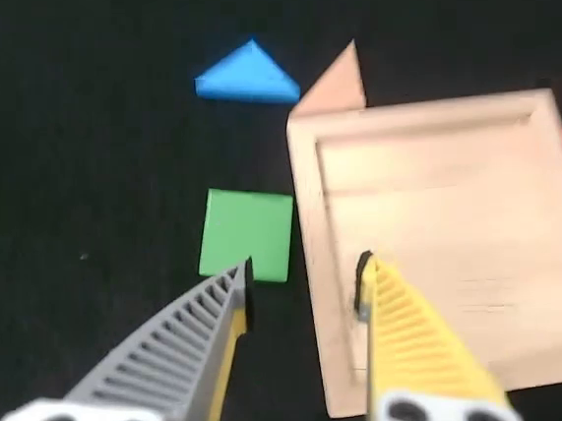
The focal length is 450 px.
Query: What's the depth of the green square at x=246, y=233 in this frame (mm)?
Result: 179 mm
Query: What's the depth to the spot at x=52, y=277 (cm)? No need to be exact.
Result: 18 cm
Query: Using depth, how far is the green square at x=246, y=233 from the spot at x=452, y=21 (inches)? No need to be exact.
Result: 6 in
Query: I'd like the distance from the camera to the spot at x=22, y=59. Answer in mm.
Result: 201 mm
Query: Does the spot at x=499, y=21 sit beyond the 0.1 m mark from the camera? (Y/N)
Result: Y
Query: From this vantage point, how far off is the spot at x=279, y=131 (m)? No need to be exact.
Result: 0.20 m
